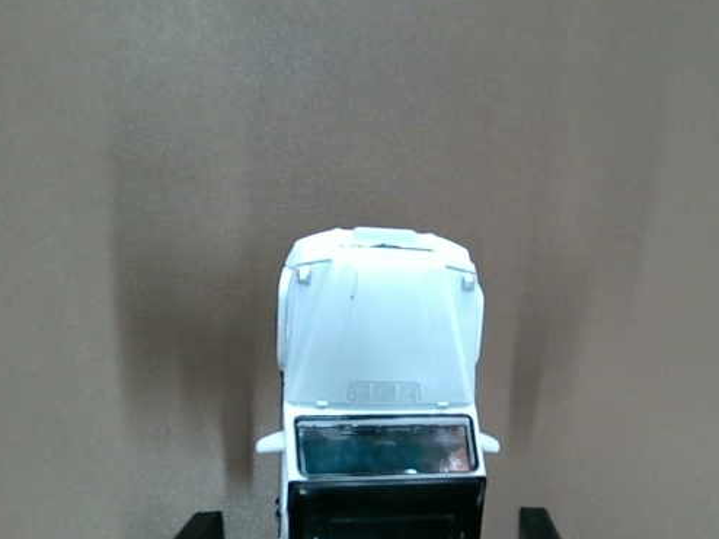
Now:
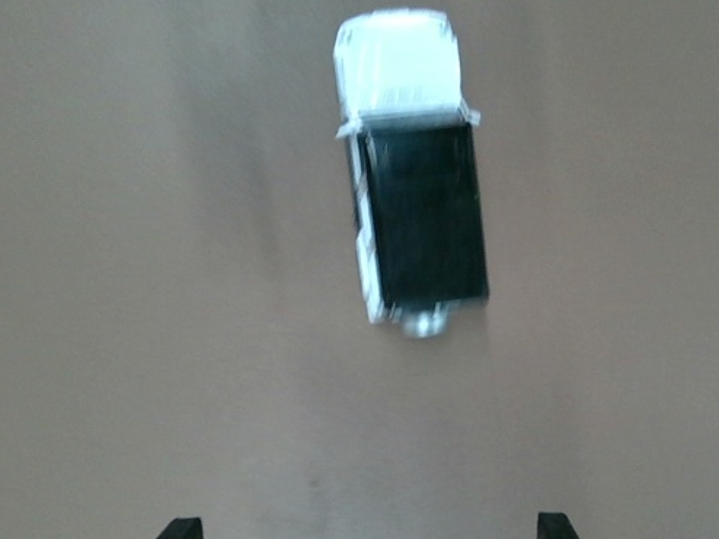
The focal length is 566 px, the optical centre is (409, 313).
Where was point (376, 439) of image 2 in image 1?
out of view
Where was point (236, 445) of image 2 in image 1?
out of view
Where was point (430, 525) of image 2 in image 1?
out of view
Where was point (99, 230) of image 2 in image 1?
out of view
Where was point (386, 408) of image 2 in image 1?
out of view
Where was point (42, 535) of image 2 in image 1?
out of view
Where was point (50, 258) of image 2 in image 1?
out of view
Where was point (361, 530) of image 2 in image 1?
out of view
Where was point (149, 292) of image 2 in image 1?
out of view
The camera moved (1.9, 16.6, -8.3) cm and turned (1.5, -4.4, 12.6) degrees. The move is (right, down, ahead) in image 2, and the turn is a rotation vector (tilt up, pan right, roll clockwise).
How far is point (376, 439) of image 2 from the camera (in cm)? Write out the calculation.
Match in image 1: out of view, so can't triangulate
Depth ≈ 26.9 cm
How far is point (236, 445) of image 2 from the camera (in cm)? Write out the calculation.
Match in image 1: out of view, so can't triangulate
Depth ≈ 26.1 cm
